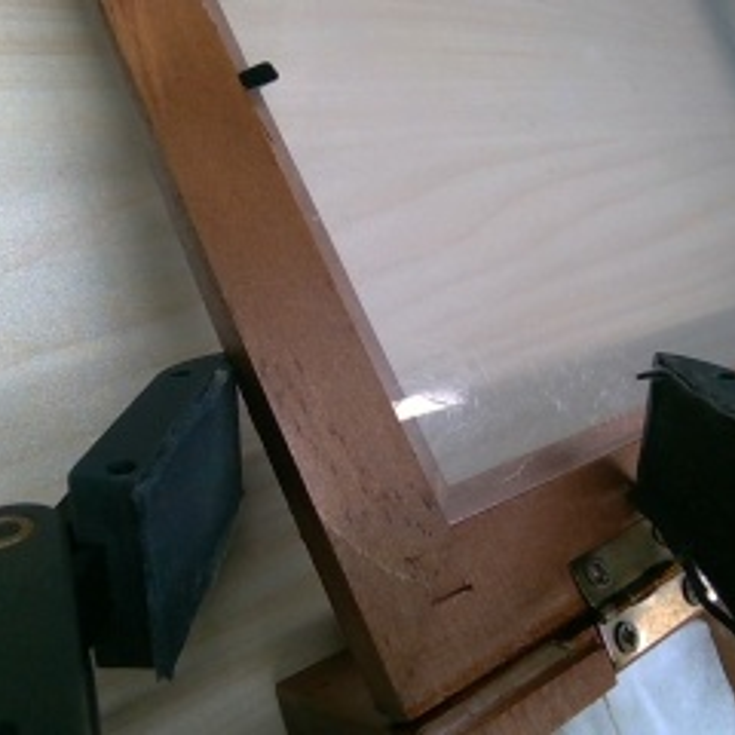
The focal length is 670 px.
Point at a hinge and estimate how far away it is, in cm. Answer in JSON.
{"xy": [626, 574], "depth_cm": 9.8}
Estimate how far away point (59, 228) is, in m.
0.12
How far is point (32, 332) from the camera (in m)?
0.11
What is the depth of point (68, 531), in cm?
6.6
